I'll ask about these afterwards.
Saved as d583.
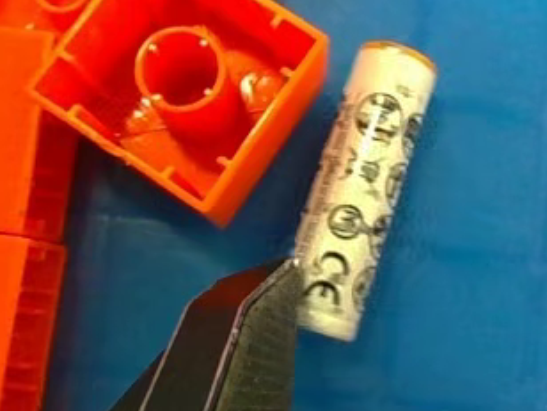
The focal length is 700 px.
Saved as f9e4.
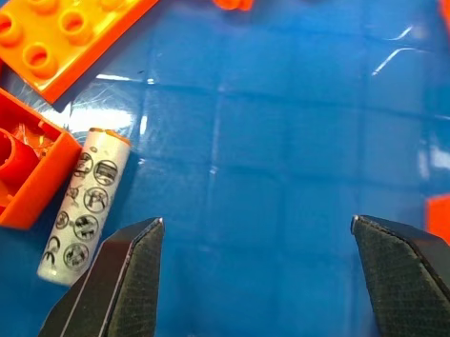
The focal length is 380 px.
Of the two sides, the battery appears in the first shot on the right.
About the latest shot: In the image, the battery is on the left.
